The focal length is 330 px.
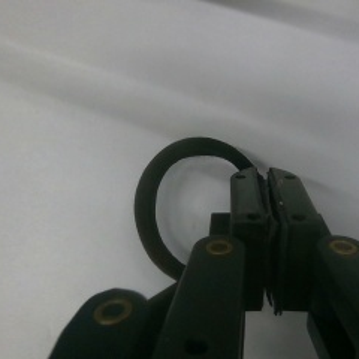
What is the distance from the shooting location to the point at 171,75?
0.139 metres

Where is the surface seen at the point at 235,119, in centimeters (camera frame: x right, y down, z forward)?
(2.3, -2.4, 12.8)

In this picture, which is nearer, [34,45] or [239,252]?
[239,252]

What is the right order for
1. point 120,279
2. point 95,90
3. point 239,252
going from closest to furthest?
point 239,252, point 120,279, point 95,90

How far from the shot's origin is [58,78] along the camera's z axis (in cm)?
14.8

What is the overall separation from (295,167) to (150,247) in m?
0.060

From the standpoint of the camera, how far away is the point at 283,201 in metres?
0.083

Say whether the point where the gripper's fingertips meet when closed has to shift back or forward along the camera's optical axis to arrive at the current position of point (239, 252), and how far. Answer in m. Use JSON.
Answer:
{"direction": "back", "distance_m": 0.038}

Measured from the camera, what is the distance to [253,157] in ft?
0.395

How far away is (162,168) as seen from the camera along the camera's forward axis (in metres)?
0.122

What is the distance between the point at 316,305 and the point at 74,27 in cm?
15.0

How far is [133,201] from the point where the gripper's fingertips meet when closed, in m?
0.045

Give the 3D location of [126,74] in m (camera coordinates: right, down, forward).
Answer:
(-0.022, -0.045, 0.143)

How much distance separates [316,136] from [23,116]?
0.120 metres

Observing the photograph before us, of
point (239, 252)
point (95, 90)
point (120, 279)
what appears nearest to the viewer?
point (239, 252)

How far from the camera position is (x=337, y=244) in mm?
70

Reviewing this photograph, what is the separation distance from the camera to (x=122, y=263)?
0.394ft

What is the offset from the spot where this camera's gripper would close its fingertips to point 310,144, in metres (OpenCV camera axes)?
(0.024, -0.022, 0.010)

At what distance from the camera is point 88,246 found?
124 millimetres

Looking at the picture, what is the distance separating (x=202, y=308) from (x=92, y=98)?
0.362 feet

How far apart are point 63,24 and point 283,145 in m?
0.113

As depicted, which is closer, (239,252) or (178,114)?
(239,252)

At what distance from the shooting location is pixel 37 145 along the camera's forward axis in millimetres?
140

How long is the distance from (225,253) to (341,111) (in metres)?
0.086

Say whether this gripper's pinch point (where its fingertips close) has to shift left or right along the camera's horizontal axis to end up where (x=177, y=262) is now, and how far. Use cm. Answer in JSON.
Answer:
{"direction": "left", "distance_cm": 2.7}

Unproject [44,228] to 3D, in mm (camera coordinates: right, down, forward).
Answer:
(-49, 18, 129)
